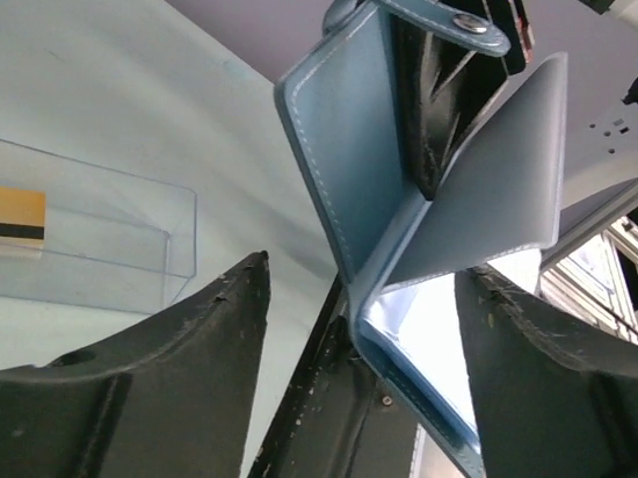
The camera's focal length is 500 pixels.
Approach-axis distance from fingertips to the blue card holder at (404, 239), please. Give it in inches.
about 0.6 in

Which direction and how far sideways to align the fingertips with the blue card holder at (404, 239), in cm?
right: 1.4 cm

